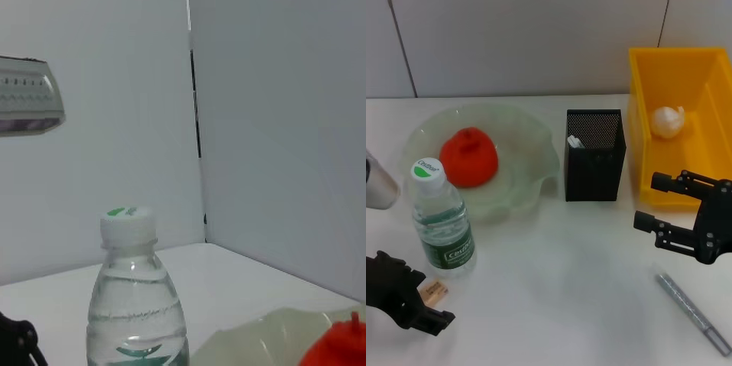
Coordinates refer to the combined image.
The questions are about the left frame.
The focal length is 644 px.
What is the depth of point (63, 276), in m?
0.858
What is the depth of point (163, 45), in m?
0.947
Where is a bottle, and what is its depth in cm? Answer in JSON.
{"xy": [134, 308], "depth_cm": 37.2}
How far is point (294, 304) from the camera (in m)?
0.698
